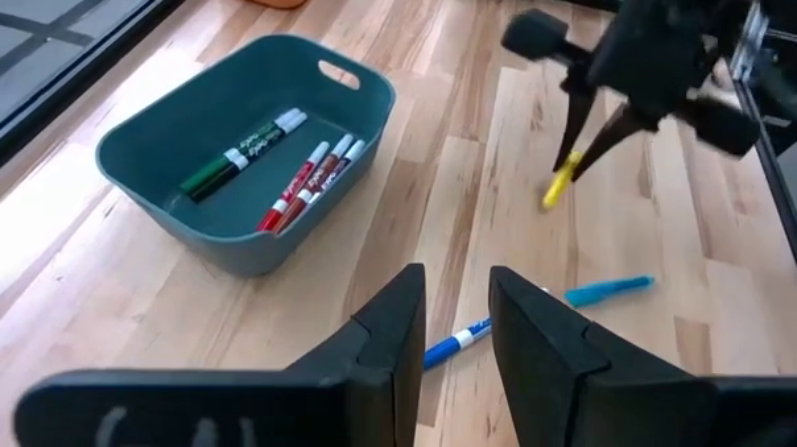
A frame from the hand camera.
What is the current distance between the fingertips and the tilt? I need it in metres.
0.294
